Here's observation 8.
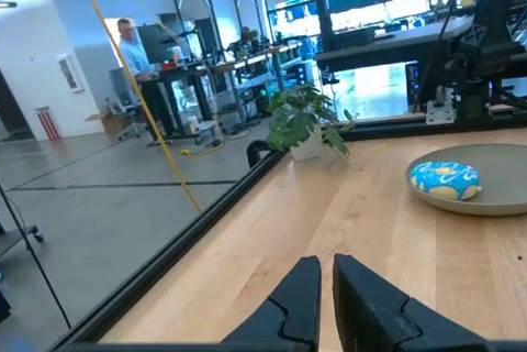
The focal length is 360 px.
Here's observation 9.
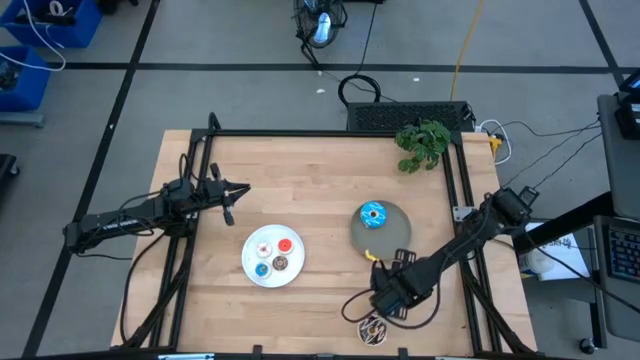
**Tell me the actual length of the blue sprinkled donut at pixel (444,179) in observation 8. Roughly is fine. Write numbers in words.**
Nine centimetres.

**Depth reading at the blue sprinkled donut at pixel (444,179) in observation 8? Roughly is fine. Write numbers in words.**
Forty-three centimetres.

